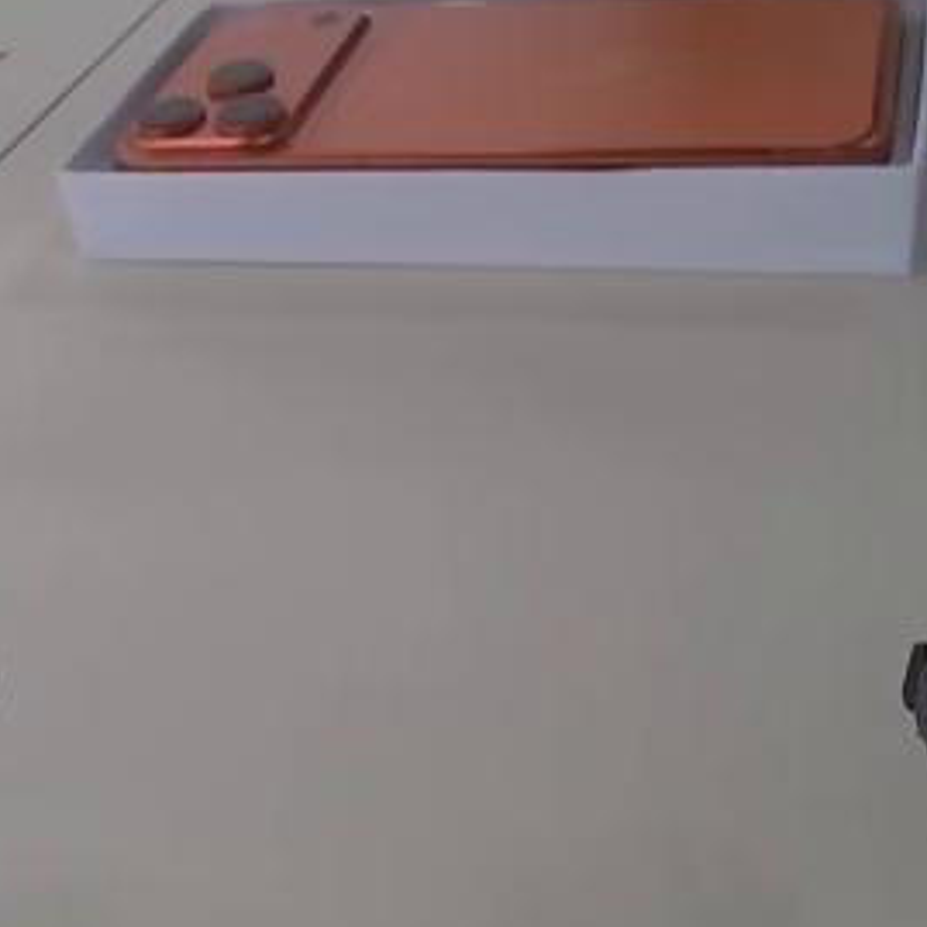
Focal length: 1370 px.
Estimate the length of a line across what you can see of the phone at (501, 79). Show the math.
True size ≈ 15.8 cm
Endpoints: (162, 85), (896, 74)
Apparent size = √((896 − 162)² + (85 − 74)²) = 734 px
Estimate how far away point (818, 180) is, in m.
0.238
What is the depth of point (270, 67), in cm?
30.5
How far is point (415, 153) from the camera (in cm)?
27.2
